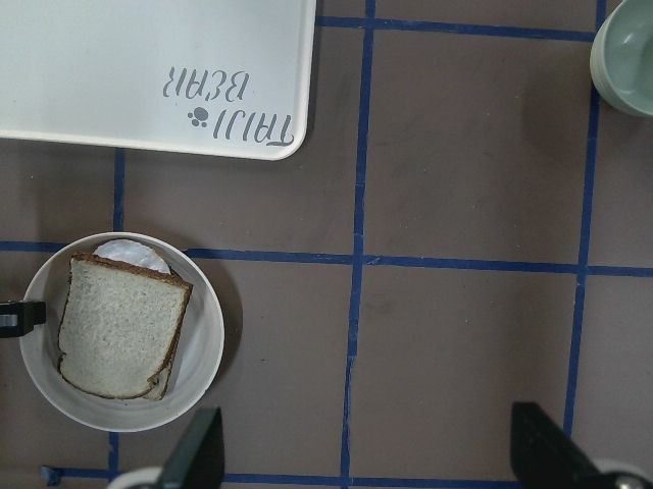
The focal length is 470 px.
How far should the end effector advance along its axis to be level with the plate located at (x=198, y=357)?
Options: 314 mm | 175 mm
314 mm
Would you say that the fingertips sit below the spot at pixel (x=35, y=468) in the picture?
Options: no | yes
no
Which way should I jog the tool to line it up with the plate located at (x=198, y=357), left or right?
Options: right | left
left
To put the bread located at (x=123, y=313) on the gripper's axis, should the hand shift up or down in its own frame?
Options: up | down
down
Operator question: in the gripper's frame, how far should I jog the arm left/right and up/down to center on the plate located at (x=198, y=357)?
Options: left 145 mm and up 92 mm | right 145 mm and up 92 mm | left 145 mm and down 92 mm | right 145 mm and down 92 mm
left 145 mm and down 92 mm
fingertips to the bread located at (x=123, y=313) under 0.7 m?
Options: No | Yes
Yes
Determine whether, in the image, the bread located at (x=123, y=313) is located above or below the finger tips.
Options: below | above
above
